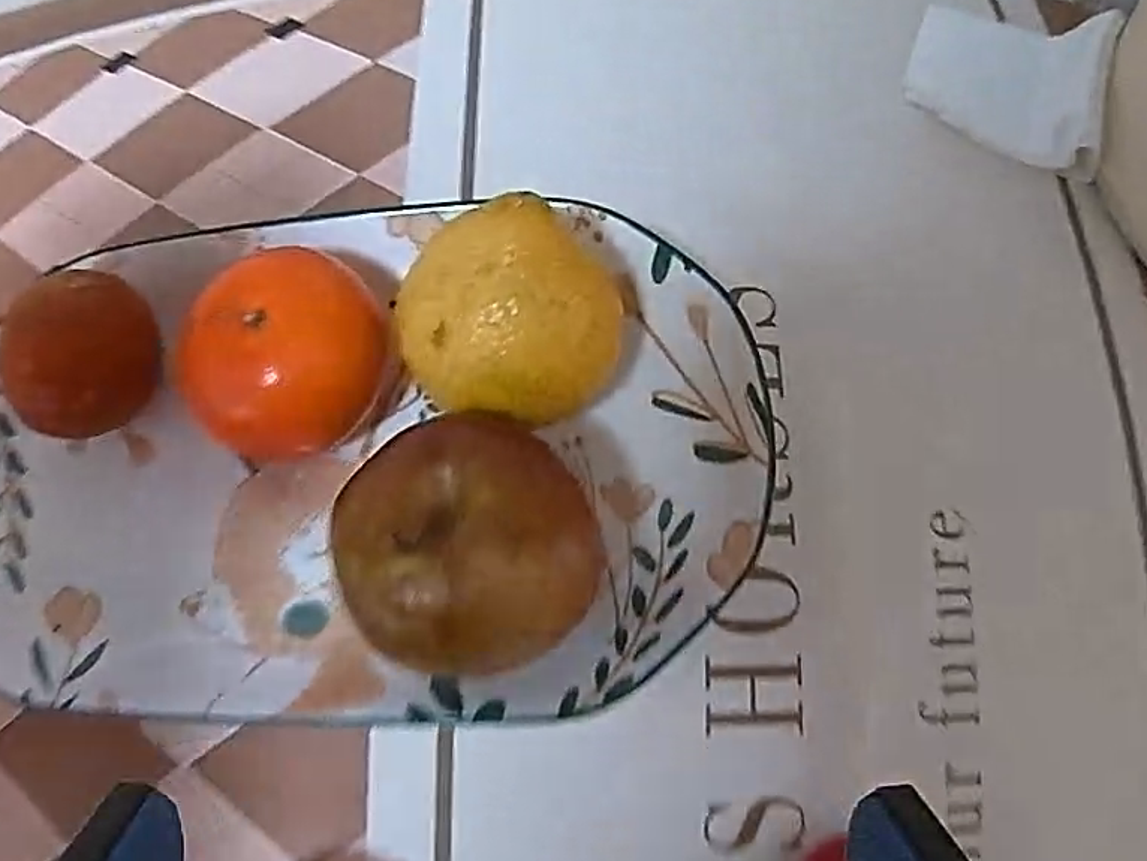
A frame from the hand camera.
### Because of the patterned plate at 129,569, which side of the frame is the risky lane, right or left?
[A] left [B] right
A

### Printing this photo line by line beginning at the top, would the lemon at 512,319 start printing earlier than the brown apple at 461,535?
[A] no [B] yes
B

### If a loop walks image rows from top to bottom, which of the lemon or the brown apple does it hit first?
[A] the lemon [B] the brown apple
A

